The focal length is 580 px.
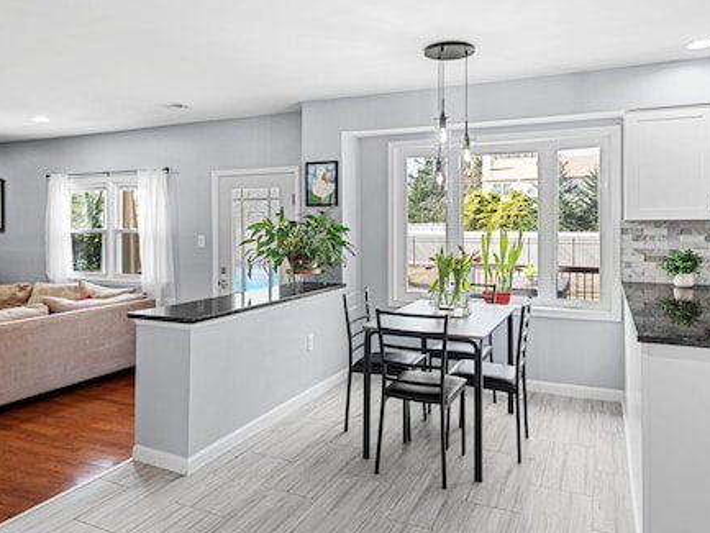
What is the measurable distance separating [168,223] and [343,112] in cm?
254

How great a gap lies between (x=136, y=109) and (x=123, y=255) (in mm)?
1952

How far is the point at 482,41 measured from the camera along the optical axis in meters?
3.50

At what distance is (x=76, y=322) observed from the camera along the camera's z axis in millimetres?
4796

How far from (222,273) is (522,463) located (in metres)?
3.97

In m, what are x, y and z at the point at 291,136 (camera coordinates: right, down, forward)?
(-0.63, -1.28, 5.78)

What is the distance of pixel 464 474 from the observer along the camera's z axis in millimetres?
3045

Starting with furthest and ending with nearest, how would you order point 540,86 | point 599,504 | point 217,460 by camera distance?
point 540,86 → point 217,460 → point 599,504

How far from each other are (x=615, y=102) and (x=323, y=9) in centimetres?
221

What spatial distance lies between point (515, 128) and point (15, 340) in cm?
413

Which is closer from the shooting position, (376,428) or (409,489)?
(409,489)

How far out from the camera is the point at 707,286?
13.0 ft

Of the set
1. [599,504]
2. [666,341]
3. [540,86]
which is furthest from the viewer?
[540,86]

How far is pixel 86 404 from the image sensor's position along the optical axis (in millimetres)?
4418

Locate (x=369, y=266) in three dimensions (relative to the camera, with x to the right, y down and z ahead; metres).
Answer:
(0.13, 0.00, 5.27)

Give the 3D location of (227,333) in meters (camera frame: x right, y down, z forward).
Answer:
(-0.75, 0.39, 3.38)

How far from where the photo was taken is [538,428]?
12.3 feet

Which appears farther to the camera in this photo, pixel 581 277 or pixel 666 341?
pixel 581 277

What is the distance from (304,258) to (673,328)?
3.00 metres

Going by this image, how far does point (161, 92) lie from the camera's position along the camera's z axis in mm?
4895

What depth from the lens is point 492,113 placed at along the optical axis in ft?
14.5

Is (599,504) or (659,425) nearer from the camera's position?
(659,425)

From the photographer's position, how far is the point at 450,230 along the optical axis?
195 inches
